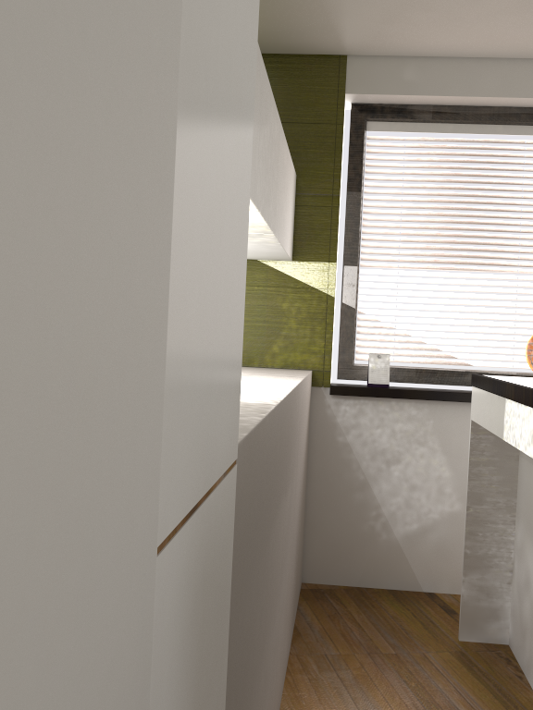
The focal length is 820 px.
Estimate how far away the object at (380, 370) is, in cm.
414.0
